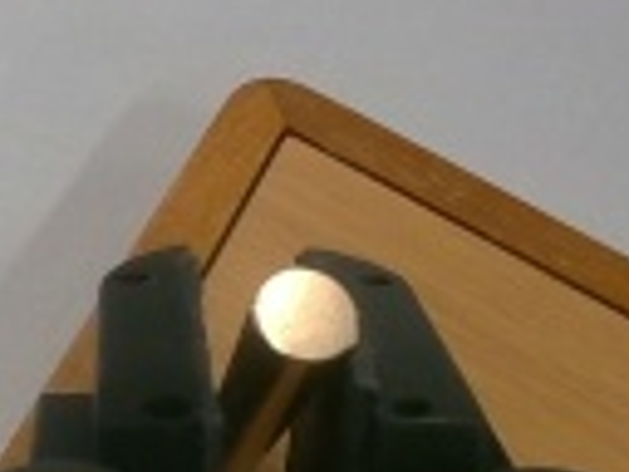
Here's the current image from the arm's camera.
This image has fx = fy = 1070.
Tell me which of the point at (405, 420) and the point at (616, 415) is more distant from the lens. point at (616, 415)
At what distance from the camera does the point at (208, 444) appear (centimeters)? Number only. 7.3
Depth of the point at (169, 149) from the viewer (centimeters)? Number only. 15.8
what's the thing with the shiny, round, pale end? a metal rod or peg
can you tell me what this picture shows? a dark gripper with a shiny round-ended peg between its fingers, above a wooden board with a raised rim on a pale grey surface.
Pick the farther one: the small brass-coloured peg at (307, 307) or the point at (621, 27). point at (621, 27)
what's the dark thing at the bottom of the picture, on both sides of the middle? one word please gripper
